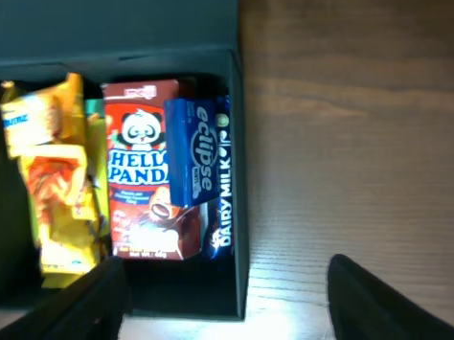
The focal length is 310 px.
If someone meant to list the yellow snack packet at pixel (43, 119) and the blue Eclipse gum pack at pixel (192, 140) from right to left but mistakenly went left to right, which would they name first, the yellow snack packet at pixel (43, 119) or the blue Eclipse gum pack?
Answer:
the yellow snack packet
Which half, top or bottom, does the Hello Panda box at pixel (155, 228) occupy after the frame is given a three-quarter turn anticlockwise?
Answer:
top
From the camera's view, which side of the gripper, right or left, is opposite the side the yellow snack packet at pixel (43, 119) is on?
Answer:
right
